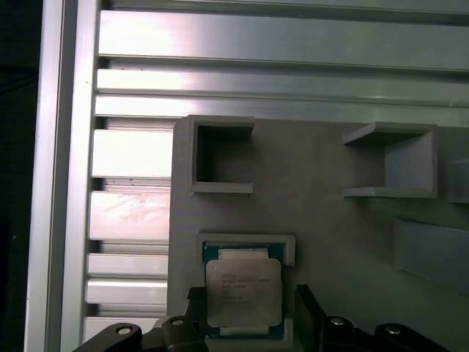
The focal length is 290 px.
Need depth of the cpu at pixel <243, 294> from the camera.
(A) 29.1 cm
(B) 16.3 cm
(B) 16.3 cm

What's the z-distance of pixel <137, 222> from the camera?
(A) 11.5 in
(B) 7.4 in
(B) 7.4 in

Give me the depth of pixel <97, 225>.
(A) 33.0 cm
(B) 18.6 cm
(B) 18.6 cm

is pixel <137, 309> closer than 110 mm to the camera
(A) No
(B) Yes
(A) No

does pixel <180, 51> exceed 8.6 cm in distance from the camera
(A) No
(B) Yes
(B) Yes

